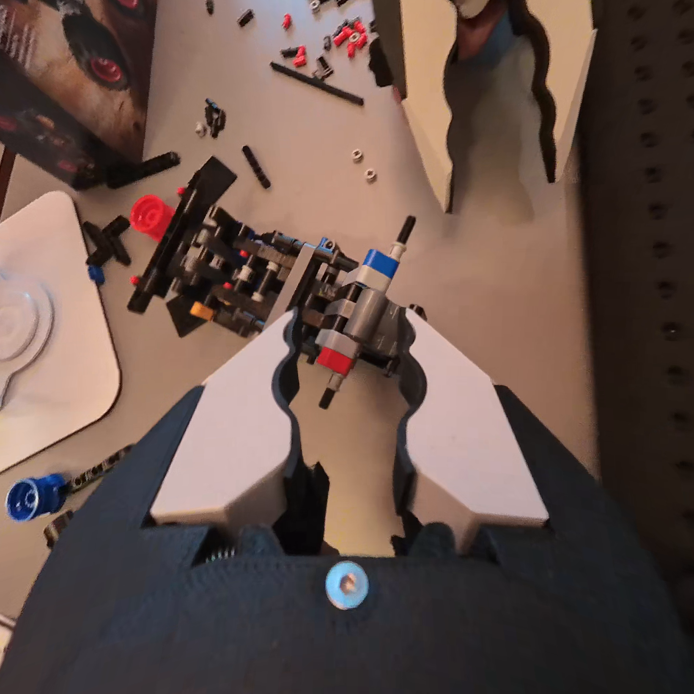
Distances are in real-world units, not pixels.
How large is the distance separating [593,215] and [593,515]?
0.654 feet

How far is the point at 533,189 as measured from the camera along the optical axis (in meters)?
0.22

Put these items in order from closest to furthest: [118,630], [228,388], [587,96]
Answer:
1. [118,630]
2. [228,388]
3. [587,96]

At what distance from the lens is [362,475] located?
0.21 m

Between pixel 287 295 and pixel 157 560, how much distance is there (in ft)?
0.45

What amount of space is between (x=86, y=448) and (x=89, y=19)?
12.98 inches

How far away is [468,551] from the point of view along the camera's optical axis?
6.5cm

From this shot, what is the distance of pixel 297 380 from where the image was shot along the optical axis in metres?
0.11

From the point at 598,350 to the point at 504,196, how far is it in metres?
0.11

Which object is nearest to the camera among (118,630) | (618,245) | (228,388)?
(118,630)

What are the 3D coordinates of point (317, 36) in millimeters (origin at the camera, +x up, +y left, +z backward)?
(257, 24, -284)

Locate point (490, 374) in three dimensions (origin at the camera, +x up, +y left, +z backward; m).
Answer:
(-0.017, -0.088, -0.206)

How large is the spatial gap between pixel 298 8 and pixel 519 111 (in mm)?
215

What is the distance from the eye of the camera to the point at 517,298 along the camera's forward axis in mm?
210

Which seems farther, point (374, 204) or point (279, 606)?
point (374, 204)

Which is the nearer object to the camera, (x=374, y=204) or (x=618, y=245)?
(x=618, y=245)

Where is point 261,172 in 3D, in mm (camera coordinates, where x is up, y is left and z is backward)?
(134, 65, -263)

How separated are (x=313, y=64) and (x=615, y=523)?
1.150 feet

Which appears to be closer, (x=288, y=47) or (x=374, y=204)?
(x=374, y=204)

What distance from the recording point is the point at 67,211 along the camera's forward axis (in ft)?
1.02

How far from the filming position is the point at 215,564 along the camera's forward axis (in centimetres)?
5.1

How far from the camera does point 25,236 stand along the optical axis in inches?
12.55

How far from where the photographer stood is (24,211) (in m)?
0.33
